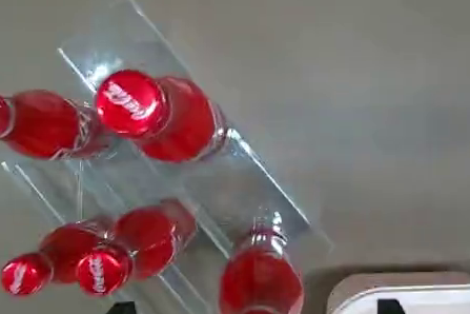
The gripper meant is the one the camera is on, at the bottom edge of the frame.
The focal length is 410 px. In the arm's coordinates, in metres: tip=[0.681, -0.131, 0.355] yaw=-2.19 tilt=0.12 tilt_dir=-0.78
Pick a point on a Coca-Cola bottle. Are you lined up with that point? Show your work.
Coca-Cola bottle: at (147, 237)
Spot straight below the gripper: (266, 249)
Gap right in the picture: about -0.084 m
Gap up in the picture: about 0.002 m
Picture right, in the arm's axes = (cos(yaw), sin(yaw)) = (cos(-2.19), sin(-2.19)) = (-0.580, -0.814)
Picture up, in the arm's axes = (-sin(yaw), cos(yaw)) = (0.814, -0.580)
Move = gap right * picture right + gap up * picture up = -0.084 * (-0.580, -0.814) + 0.002 * (0.814, -0.580) = (0.050, 0.067) m
Goal = tip + move = (0.681, -0.131) + (0.050, 0.067) = (0.731, -0.064) m
Length of the move = sqrt(0.050^2 + 0.067^2) = 0.084 m
Lined up (within 0.02 m)? 0.084 >= 0.02, so no
